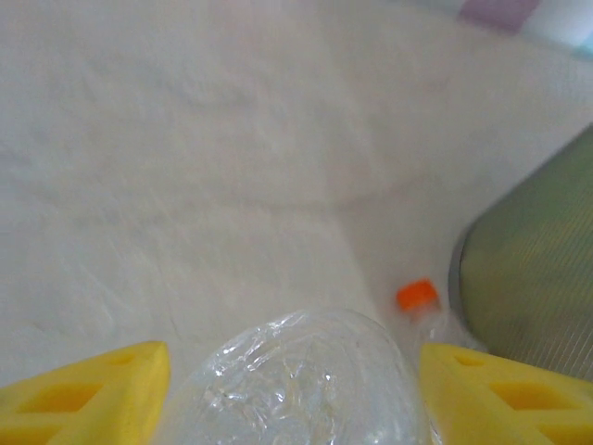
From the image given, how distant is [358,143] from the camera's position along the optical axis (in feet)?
1.212

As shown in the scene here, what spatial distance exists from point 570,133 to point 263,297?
413 mm

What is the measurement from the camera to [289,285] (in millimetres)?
297

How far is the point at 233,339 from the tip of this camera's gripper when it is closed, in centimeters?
19.1

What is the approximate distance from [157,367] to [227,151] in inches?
10.88

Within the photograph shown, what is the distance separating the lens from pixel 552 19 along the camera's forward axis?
18.72 inches

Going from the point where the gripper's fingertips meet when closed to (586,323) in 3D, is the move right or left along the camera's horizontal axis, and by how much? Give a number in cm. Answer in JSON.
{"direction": "right", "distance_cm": 16.1}

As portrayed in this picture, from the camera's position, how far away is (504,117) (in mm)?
420

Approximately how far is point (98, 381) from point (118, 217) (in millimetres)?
255

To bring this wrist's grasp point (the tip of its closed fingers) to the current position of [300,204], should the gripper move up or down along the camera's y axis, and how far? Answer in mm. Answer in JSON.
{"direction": "up", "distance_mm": 53}

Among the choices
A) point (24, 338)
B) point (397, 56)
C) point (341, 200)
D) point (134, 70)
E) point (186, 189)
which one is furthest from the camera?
point (397, 56)

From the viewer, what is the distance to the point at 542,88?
45.3cm

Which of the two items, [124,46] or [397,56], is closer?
[124,46]

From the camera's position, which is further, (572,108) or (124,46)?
(572,108)

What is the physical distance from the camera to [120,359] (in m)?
0.080

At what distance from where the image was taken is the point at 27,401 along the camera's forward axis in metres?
0.064

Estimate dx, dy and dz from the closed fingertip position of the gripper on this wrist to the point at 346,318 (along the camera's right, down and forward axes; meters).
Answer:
(0.043, 0.039, 0.194)

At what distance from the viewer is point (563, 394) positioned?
66mm

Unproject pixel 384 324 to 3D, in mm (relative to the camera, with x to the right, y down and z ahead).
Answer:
(76, 82, 296)

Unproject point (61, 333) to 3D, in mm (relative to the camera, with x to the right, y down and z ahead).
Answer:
(-163, 78, 256)

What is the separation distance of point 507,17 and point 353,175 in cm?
35.0

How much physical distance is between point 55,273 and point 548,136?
51.8cm

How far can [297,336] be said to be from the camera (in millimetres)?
249

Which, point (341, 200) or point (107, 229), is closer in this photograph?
point (107, 229)

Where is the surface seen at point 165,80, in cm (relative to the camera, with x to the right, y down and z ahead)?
(-12.7, -14.4, 36.4)

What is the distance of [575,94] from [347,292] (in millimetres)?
416

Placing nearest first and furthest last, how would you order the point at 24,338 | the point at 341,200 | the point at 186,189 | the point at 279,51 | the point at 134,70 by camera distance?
the point at 24,338, the point at 186,189, the point at 341,200, the point at 134,70, the point at 279,51
